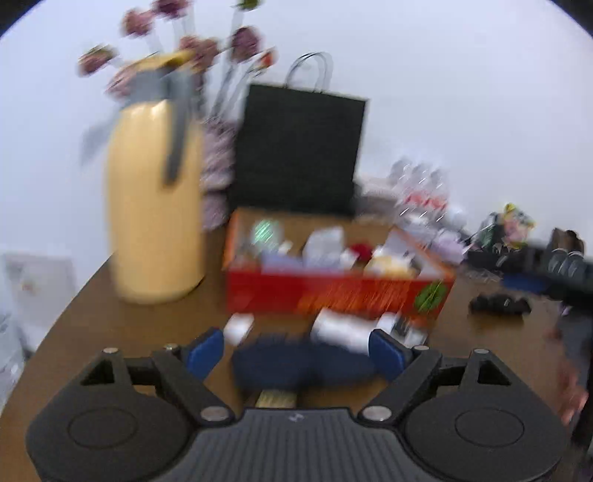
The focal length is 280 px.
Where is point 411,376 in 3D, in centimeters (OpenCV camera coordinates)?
(3.6, 3.4, 7.6)

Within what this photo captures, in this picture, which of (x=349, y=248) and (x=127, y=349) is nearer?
(x=127, y=349)

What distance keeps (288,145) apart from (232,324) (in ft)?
1.218

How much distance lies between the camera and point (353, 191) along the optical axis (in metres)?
0.557

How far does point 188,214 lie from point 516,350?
521 millimetres

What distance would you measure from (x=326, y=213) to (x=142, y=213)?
15.20 inches

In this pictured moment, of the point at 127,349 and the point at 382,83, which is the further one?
the point at 382,83

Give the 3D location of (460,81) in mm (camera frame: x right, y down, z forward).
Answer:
(460, -522, 540)

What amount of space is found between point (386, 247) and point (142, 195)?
1.542 feet

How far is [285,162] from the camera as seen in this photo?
0.523m

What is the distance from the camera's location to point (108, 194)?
266 mm

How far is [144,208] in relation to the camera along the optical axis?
0.271 metres

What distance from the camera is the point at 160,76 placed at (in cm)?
22.6

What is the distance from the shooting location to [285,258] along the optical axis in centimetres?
46.2

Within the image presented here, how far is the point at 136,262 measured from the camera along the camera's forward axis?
29.7 centimetres

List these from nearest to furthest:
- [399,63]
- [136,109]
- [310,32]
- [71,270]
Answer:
[136,109] < [310,32] < [399,63] < [71,270]

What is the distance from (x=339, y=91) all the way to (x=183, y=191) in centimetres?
47.8

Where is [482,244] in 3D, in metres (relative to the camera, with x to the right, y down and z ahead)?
(0.612, -0.075, 0.760)

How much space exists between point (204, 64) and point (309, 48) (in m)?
0.289

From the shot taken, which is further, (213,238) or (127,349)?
(213,238)

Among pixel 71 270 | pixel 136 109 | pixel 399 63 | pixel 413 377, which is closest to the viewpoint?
pixel 413 377

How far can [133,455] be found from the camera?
0.039 m

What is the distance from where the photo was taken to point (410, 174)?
65.6 cm
